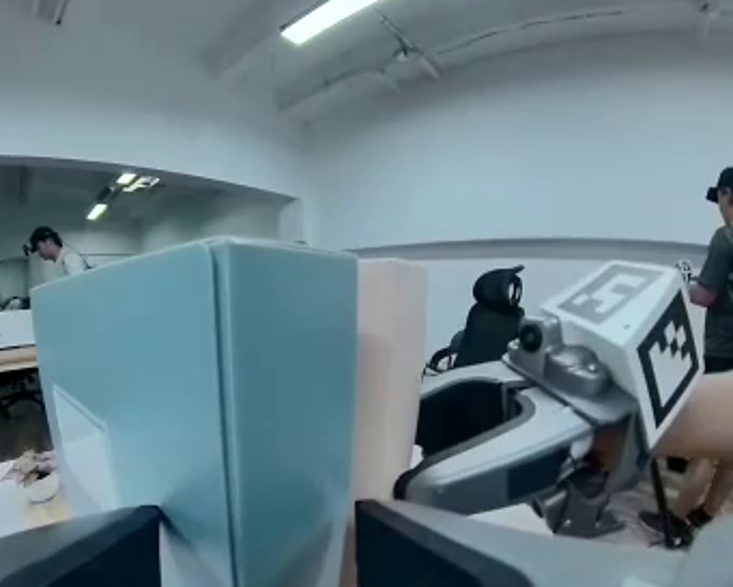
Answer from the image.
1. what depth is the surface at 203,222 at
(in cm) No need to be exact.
483cm
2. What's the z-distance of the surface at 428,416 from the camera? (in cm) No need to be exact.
22cm
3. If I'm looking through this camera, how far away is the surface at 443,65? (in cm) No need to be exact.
280cm
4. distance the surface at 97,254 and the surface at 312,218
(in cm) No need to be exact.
429cm
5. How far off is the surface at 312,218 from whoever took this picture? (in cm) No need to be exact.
365cm
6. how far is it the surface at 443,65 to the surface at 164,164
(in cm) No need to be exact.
257cm
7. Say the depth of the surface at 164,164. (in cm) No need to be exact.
228cm
